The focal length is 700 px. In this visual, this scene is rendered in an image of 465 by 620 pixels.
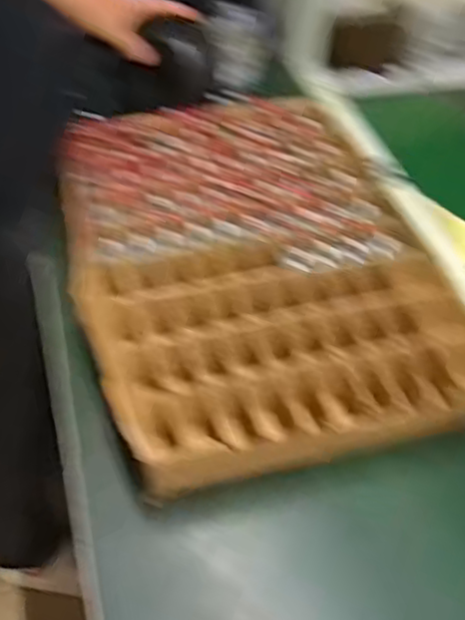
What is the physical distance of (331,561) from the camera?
53.1 centimetres

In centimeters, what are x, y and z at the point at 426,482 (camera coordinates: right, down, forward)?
(14.9, 13.3, 53.1)

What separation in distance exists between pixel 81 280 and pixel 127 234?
76mm

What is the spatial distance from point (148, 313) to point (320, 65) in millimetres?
616

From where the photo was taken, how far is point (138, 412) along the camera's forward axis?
53.7cm

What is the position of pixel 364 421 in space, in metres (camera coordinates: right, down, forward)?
(0.105, 0.088, 0.551)

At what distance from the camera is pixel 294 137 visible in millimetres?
809

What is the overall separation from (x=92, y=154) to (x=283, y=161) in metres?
0.21

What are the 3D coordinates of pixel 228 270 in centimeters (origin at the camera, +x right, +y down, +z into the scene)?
(-0.4, -3.7, 65.0)

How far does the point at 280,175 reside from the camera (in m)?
0.75

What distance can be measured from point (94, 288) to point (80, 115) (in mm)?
256

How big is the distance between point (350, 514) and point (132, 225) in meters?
0.34

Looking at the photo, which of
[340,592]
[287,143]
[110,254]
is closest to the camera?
[340,592]

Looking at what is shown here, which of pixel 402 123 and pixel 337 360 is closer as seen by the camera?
pixel 337 360

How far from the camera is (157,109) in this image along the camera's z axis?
0.81 metres

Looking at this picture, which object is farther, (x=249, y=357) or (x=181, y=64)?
(x=181, y=64)

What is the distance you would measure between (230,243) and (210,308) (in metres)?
0.09

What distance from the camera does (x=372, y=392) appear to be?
56.0cm

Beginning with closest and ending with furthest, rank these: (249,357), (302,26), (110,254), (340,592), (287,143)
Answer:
(340,592)
(249,357)
(110,254)
(287,143)
(302,26)

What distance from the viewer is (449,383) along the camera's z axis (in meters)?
0.56

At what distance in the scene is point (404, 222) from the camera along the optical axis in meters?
0.70

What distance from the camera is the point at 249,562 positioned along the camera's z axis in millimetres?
534

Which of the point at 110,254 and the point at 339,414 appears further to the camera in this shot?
the point at 110,254
